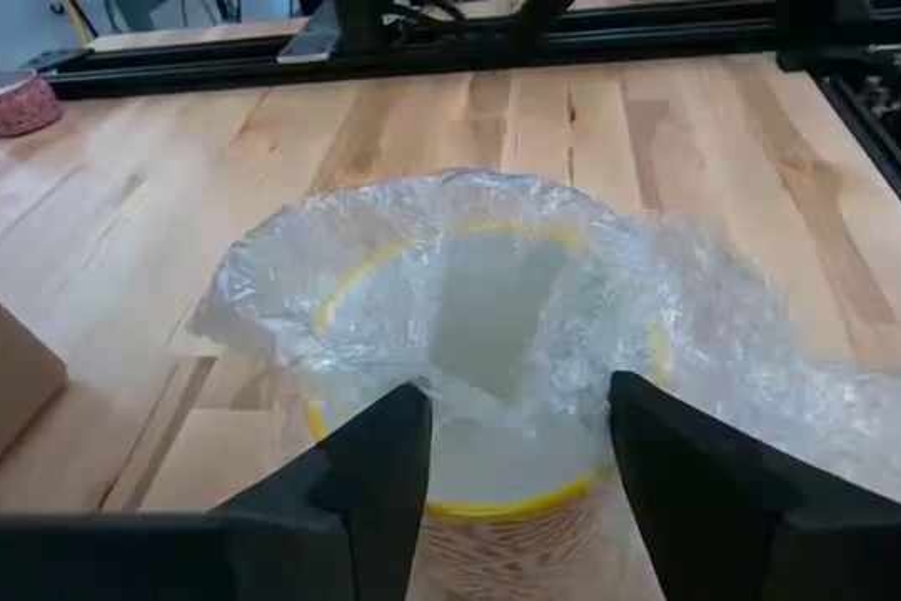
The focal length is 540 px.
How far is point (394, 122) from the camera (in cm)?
40.2
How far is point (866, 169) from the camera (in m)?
0.31
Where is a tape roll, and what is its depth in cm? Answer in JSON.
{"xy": [15, 104], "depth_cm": 44.8}
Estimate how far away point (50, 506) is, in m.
0.22
